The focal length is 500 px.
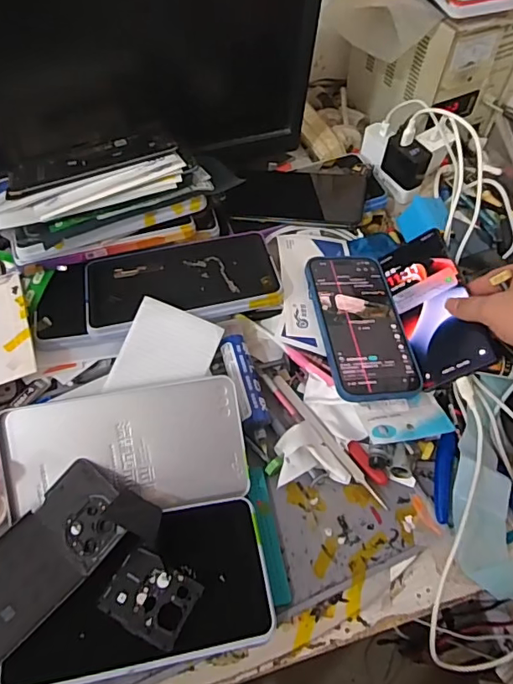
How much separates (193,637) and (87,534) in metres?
0.108

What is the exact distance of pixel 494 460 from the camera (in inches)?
17.16

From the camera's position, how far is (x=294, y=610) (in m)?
0.380

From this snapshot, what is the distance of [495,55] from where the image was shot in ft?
1.946

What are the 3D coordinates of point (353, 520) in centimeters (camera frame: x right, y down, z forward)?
(8.1, 14.9, 41.7)

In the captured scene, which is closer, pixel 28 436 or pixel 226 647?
pixel 226 647

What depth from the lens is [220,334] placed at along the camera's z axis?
461mm

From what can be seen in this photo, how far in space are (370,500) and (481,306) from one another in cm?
18.7

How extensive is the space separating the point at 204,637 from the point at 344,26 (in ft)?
2.082

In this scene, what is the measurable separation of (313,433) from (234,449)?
0.075 meters

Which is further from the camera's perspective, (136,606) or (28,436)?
(28,436)

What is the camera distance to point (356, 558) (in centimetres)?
40.1

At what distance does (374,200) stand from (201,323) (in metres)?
0.266

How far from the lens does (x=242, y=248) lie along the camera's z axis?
20.71 inches

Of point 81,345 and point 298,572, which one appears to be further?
point 81,345

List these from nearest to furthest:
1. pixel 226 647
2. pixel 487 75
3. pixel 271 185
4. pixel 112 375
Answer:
pixel 226 647 → pixel 112 375 → pixel 487 75 → pixel 271 185

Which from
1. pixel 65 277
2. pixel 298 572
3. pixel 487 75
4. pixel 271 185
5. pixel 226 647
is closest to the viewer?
pixel 226 647

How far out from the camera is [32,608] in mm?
354

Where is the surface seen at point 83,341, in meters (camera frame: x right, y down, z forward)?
(-0.166, 0.000, 0.481)

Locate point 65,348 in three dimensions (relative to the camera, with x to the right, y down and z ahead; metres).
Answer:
(-0.182, 0.006, 0.477)

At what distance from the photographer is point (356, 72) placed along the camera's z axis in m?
0.714

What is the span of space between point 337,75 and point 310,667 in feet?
3.502

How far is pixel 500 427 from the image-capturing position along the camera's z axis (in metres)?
0.451
